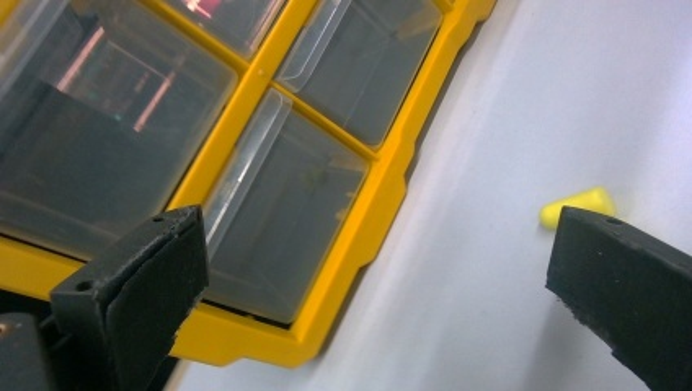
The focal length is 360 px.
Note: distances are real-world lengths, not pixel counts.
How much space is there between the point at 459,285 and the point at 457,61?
0.554ft

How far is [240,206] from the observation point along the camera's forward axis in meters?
0.186

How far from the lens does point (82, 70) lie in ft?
0.496

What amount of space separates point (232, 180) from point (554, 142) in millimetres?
159

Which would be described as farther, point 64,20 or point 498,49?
point 498,49

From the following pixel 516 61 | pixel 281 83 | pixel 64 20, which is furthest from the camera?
pixel 516 61

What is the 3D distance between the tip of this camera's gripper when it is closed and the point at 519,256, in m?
0.082

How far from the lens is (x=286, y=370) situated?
247 millimetres

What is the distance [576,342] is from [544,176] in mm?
73

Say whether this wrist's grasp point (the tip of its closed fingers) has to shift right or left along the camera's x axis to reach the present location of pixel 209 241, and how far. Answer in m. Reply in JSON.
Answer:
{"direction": "left", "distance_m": 0.078}

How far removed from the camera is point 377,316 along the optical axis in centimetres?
20.4

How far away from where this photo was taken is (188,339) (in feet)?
0.574

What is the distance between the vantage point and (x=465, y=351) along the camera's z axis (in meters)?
0.154

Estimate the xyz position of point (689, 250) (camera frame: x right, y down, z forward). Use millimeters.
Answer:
(110, 18, 113)

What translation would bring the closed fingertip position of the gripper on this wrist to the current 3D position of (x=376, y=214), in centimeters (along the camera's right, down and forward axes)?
(0.9, 0.4, 10.9)

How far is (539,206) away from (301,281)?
138 millimetres

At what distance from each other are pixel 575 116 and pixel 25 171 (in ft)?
0.801

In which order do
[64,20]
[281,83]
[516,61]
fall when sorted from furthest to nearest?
[516,61]
[281,83]
[64,20]

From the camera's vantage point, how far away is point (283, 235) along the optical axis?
0.208 m

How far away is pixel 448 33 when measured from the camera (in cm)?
24.0

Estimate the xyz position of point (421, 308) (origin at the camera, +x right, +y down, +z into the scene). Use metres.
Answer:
(0.039, 0.059, 0.183)

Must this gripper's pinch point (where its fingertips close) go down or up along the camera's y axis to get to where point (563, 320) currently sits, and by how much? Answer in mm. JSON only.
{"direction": "down", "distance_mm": 39}

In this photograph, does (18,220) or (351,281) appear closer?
(18,220)

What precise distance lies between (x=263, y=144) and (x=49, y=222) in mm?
100

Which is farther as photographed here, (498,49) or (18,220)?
(498,49)

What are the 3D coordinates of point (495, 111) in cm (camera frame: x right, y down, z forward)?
(8.8, -4.9, 20.7)

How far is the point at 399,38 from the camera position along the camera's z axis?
23.2cm
